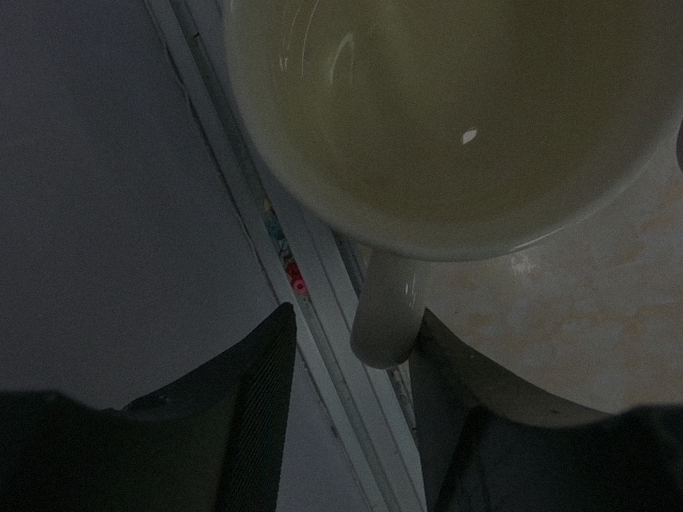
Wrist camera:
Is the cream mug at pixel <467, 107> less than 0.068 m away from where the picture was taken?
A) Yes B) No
B)
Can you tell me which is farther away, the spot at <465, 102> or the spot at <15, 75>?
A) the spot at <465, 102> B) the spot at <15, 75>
B)
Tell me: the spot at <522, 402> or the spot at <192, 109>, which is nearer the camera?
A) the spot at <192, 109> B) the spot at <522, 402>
B)
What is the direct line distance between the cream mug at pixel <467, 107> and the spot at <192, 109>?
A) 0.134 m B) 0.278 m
A)
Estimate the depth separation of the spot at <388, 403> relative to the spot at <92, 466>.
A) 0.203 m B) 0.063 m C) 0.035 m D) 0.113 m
A)
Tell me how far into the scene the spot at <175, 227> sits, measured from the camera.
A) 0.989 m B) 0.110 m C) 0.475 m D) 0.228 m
D)
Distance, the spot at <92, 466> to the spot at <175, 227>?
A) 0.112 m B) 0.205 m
B)
